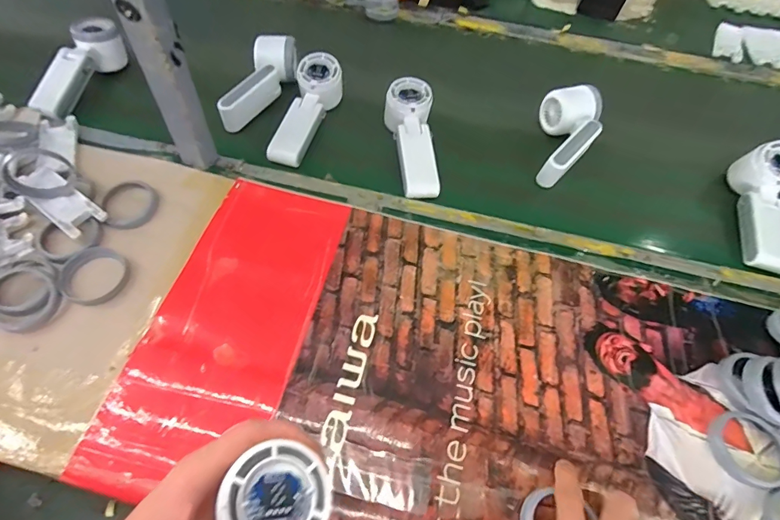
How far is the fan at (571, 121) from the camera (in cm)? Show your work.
Endpoints: (558, 88), (552, 187)
Real size ≈ 12.7 cm
Size in the image = sqrt((558 - 552)^2 + (187 - 88)^2) = 99 px
Focal length ≈ 410 px
Depth = focal length * real size / size in the image = 410 * 12.7 / 99 = 52.6 cm
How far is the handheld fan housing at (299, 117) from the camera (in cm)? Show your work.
Endpoints: (329, 53), (287, 166)
Real size ≈ 16.0 cm
Size in the image = sqrt((329 - 287)^2 + (166 - 53)^2) = 121 px
Depth = focal length * real size / size in the image = 410 * 16.0 / 121 = 54.2 cm
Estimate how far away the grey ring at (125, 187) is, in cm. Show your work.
Endpoints: (100, 204), (159, 204)
Real size ≈ 6.3 cm
Size in the image = 159 - 100 = 59 px
Depth = focal length * real size / size in the image = 410 * 6.3 / 59 = 43.8 cm
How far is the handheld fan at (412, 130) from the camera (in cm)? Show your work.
Endpoints: (405, 76), (415, 199)
Real size ≈ 15.3 cm
Size in the image = sqrt((415 - 405)^2 + (199 - 76)^2) = 123 px
Depth = focal length * real size / size in the image = 410 * 15.3 / 123 = 51.0 cm
